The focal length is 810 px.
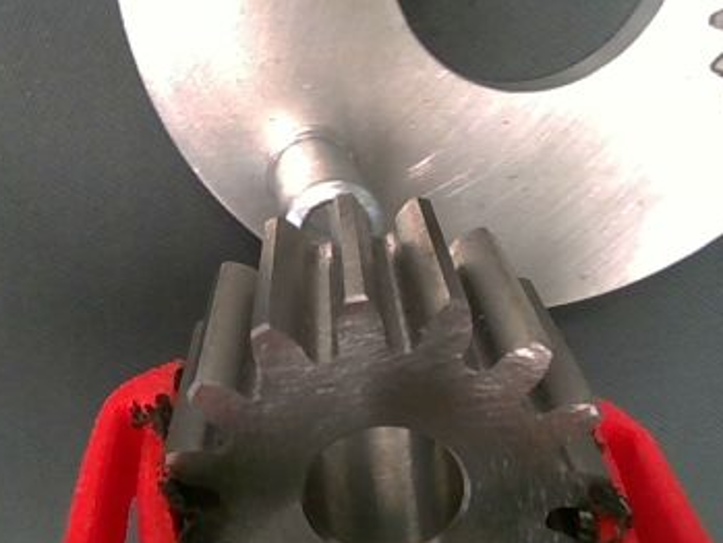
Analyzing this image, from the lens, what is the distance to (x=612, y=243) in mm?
162

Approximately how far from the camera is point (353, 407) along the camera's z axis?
7.5 cm

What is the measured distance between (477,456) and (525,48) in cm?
9.1

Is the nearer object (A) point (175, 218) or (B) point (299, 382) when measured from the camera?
(B) point (299, 382)

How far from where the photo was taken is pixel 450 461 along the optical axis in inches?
3.27

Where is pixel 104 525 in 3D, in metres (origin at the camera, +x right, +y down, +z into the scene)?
(-0.023, 0.023, 0.072)

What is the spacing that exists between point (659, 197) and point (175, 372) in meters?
0.11

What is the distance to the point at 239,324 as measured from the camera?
8.1 cm

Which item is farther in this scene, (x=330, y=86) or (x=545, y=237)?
(x=545, y=237)

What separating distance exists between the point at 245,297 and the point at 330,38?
65 millimetres

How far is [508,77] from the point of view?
14.8 cm

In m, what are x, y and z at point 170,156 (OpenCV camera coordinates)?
(-0.035, -0.021, 0.143)

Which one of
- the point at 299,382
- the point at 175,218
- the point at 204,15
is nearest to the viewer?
the point at 299,382

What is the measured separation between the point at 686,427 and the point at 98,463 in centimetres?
15.6

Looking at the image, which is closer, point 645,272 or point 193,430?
point 193,430

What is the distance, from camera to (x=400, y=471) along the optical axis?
8.6 centimetres

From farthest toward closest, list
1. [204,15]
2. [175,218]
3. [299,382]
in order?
[175,218] → [204,15] → [299,382]

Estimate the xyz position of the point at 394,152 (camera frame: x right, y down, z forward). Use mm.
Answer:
(6, -21, 145)

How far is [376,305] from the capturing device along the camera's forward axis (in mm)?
73

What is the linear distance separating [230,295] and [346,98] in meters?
0.06

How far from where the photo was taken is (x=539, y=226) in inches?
6.19

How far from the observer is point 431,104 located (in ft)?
0.47

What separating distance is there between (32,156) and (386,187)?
0.210ft
